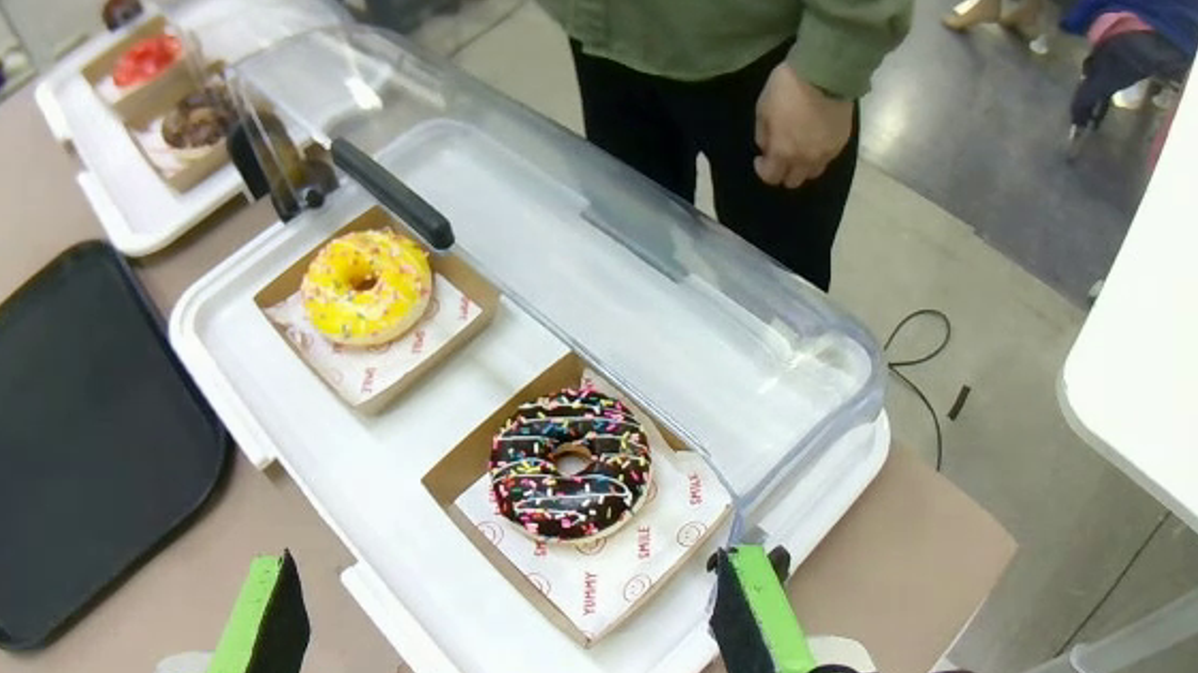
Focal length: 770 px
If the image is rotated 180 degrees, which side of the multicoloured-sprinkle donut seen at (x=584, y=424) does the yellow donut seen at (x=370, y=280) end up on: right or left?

right

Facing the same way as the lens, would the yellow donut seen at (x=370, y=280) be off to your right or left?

left

